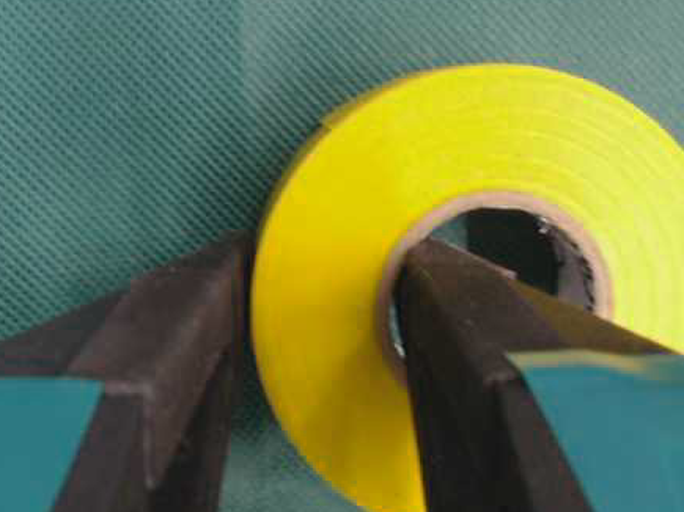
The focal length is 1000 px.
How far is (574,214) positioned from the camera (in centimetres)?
14.0

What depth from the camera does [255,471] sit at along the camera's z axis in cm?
17.1

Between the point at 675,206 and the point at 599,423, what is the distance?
0.219ft

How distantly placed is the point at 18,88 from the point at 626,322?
99 millimetres

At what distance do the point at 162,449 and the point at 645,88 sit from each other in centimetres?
11.4

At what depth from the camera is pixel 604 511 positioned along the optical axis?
7.4 centimetres

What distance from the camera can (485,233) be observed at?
16.9 centimetres

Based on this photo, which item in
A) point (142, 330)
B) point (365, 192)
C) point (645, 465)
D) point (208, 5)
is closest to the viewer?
point (645, 465)

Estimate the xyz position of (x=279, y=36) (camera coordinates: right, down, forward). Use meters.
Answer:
(-0.010, -0.035, 0.160)

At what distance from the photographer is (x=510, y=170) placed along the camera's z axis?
13.8 centimetres

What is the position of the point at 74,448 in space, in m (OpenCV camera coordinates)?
(-0.021, 0.015, 0.079)

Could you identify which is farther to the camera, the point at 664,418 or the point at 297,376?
the point at 297,376

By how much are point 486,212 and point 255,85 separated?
4.4cm

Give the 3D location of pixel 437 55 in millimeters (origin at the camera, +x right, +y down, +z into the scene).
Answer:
(16, -33, 164)

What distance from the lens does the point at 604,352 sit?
0.096 metres

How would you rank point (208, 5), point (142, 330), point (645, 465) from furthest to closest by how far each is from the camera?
point (208, 5) > point (142, 330) > point (645, 465)

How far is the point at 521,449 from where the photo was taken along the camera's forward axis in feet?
0.263

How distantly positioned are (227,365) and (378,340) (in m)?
0.022

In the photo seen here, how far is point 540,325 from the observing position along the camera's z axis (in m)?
0.104

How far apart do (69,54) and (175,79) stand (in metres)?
0.017

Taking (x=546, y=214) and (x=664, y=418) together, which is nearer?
(x=664, y=418)

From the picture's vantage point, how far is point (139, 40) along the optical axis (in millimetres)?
157

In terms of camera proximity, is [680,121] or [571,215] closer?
[571,215]
